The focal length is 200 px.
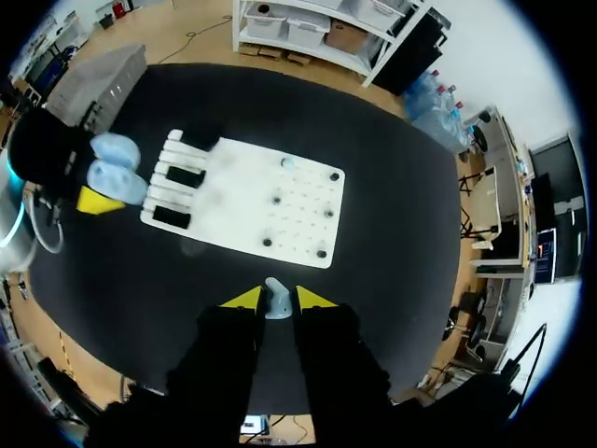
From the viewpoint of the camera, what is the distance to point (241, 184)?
0.275m

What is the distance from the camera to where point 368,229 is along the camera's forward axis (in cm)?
30.9

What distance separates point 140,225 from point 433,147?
2.106ft

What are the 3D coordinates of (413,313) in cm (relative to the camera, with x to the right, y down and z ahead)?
(26.1, 19.6, 30.9)

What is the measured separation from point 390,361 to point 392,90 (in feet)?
6.337

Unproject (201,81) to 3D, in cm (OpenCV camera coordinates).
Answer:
(-16.5, -26.6, 29.1)

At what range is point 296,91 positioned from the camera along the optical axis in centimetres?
32.1

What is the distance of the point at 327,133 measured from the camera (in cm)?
31.9

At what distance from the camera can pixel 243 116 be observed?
296mm

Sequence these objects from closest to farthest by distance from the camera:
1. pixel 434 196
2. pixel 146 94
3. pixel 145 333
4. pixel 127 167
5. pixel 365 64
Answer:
pixel 127 167 < pixel 145 333 < pixel 146 94 < pixel 434 196 < pixel 365 64

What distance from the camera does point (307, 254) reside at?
28.0 centimetres

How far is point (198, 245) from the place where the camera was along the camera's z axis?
25.9cm

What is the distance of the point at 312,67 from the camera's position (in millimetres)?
1258

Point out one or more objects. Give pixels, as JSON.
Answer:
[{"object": "small pale earbud", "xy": [275, 306]}]

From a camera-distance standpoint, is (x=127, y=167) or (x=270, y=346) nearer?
(x=127, y=167)

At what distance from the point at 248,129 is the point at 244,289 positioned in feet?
0.812

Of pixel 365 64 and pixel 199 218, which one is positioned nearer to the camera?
pixel 199 218

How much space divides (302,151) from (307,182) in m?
0.054
